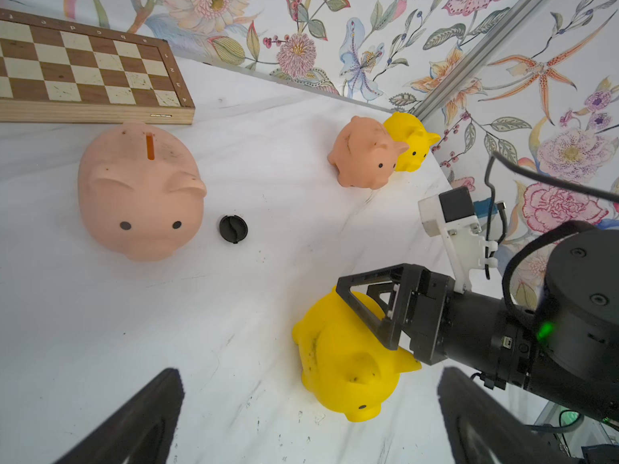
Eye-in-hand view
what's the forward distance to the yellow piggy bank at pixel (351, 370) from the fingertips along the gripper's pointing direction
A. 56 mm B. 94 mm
B
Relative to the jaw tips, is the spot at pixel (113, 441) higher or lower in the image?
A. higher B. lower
B
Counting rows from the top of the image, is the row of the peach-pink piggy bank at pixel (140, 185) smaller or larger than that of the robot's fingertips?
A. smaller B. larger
A
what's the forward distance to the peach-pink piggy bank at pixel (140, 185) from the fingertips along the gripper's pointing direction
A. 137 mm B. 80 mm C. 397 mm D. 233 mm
A
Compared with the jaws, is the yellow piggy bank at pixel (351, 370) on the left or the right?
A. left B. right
B
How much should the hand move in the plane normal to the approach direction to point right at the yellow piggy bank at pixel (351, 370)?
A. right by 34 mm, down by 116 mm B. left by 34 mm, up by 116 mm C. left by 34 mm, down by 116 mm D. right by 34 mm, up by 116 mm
A
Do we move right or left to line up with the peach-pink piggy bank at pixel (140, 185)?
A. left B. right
A
